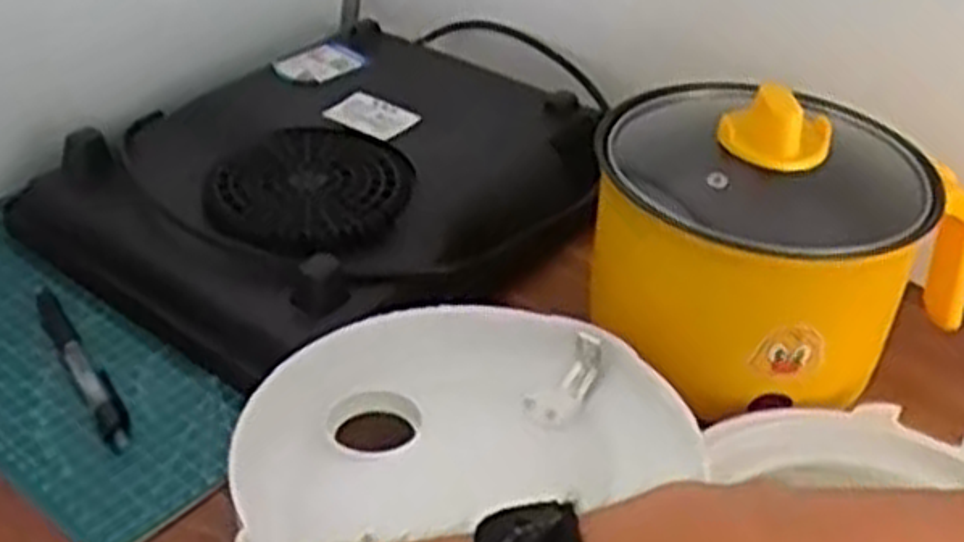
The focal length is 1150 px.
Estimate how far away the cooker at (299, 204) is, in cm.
73.4
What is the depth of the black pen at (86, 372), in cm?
62.5
